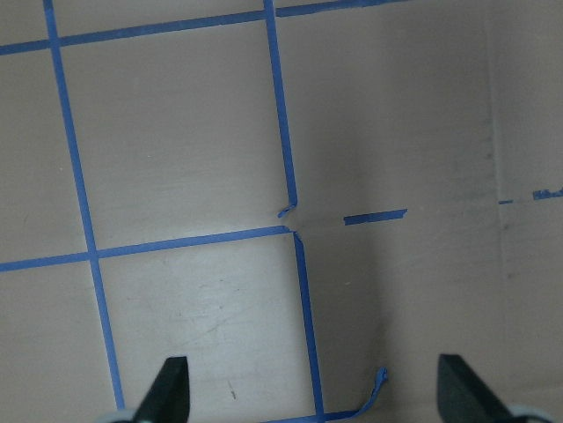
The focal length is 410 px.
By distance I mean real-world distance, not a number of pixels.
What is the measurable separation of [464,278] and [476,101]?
208 millimetres

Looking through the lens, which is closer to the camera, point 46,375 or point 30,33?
point 30,33

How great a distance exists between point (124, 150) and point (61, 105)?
86mm

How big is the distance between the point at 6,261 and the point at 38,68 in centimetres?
22.7

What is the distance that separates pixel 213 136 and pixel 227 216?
94 mm

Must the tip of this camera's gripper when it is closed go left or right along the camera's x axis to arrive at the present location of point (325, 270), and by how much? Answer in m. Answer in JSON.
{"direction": "right", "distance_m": 0.037}

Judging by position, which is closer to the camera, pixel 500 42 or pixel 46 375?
pixel 500 42

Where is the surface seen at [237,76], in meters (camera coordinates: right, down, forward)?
(-0.053, -0.152, 0.460)

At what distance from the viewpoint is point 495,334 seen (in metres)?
0.497

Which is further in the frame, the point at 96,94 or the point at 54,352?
the point at 54,352

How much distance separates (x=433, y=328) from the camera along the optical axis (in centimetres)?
49.5

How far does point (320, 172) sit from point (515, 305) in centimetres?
28.8

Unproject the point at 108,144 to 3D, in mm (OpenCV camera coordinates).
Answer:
(-203, -76, 467)

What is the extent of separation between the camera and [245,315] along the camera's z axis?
49.1 centimetres

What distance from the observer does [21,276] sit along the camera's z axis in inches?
18.97

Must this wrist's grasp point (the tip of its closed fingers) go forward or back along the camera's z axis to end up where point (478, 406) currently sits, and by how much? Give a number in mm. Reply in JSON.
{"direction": "back", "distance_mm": 46}

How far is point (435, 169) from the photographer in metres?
0.475

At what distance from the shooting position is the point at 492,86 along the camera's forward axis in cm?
46.5

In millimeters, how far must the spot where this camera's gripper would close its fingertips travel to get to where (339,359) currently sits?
364

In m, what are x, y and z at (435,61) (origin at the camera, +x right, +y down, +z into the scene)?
(0.170, -0.170, 0.461)

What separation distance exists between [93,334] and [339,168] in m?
0.355

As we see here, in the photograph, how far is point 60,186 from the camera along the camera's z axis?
471 millimetres

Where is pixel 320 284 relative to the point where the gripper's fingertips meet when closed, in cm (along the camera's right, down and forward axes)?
(3.1, 2.9, 32.7)

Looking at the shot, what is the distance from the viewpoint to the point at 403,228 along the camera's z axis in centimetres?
48.2

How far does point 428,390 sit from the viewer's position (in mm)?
504
